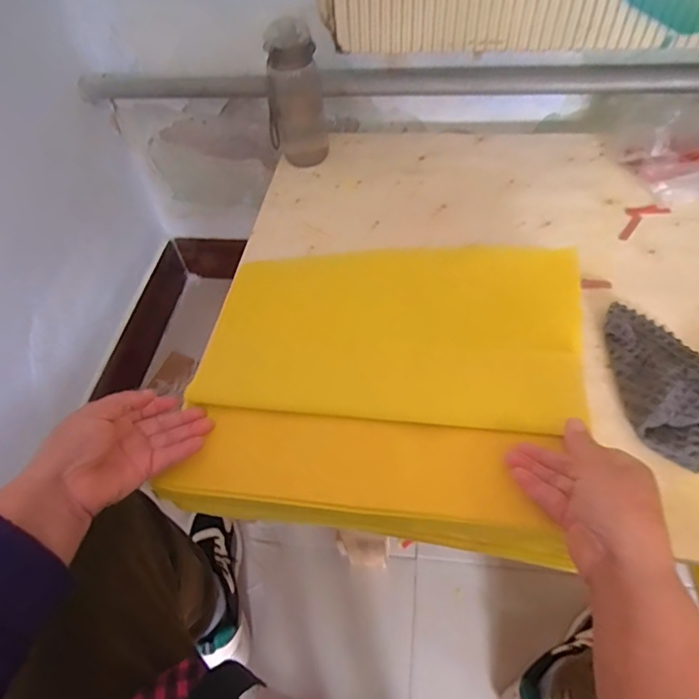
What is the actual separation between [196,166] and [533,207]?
0.69 m

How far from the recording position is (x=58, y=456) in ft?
1.22

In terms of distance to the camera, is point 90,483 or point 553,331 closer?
point 90,483

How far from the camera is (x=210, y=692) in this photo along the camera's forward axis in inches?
15.42

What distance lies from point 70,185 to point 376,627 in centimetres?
83.9

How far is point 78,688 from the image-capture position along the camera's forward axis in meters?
0.40

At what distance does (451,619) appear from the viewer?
79.4cm

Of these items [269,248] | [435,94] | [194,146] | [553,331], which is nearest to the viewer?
[553,331]

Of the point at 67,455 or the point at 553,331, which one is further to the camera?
the point at 553,331

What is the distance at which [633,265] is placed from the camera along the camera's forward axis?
0.63 meters

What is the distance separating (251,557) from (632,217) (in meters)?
0.78

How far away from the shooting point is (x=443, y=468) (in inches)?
17.49

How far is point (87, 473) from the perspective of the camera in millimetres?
384

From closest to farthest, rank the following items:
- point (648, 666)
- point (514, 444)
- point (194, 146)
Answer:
point (648, 666), point (514, 444), point (194, 146)

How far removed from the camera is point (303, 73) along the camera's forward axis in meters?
0.73

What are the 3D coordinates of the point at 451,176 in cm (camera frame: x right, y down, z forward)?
(15.2, -25.8, 76.9)

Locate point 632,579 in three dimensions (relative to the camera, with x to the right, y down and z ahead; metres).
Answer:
(0.161, 0.131, 0.294)

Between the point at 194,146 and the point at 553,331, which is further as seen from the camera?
the point at 194,146

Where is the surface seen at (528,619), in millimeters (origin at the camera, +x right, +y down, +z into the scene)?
(262, 396, 755)

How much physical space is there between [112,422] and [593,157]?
73.9 cm

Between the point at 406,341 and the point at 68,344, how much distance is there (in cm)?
73.0

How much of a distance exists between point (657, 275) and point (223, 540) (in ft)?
2.40

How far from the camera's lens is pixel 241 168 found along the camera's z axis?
105.0 centimetres
